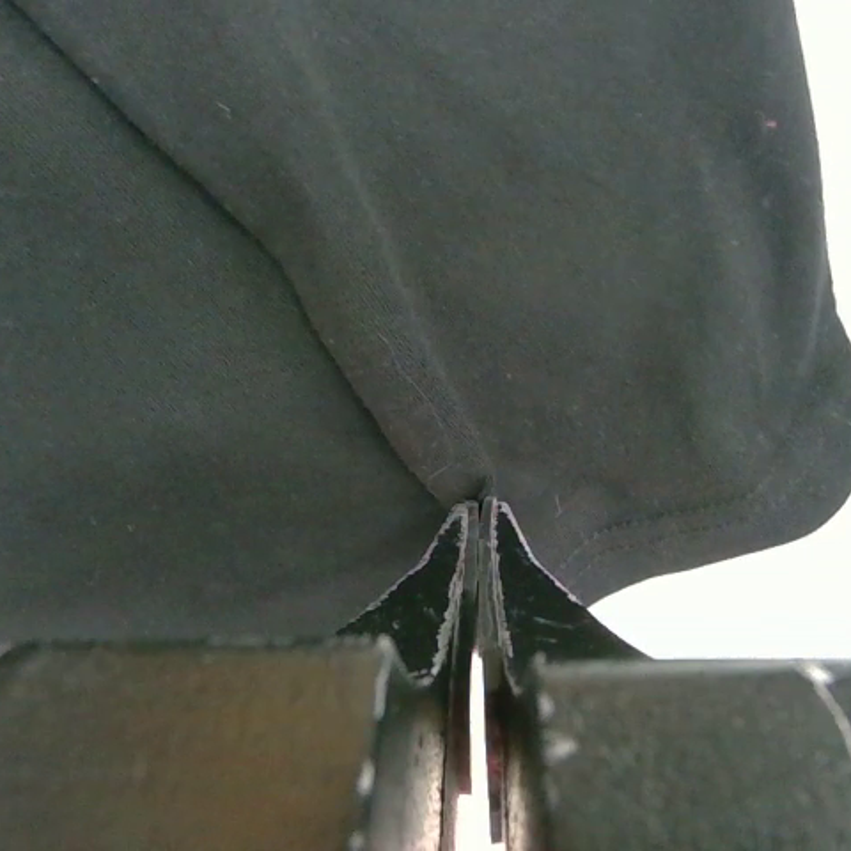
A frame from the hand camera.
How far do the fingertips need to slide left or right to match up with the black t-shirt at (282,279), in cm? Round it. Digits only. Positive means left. 3
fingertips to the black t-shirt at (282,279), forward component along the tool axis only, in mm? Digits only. 15
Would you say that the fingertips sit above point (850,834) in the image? yes
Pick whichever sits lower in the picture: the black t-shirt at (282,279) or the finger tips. the finger tips
